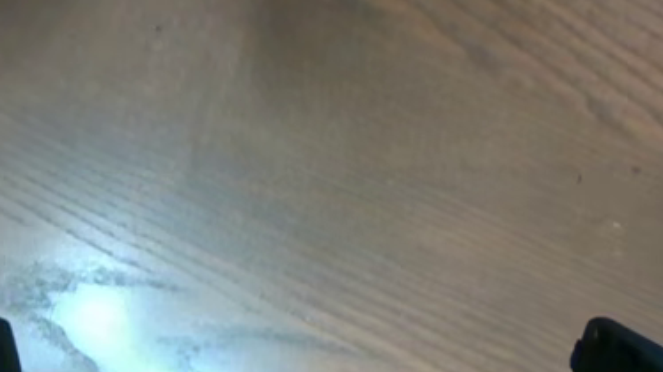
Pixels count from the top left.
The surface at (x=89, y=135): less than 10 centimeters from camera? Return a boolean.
False
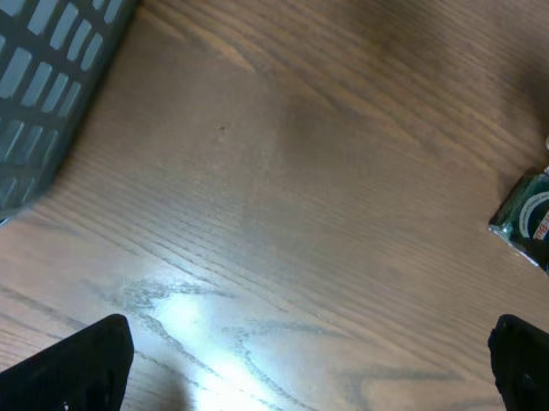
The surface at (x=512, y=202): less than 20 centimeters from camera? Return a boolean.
False
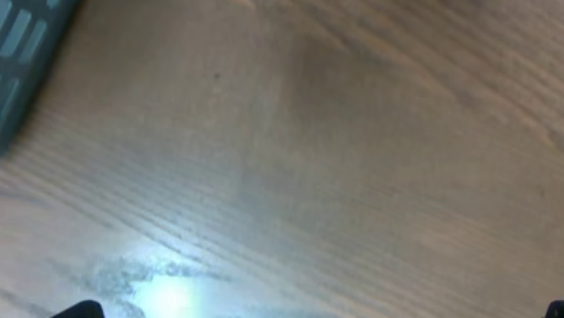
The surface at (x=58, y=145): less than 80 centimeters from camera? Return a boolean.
True
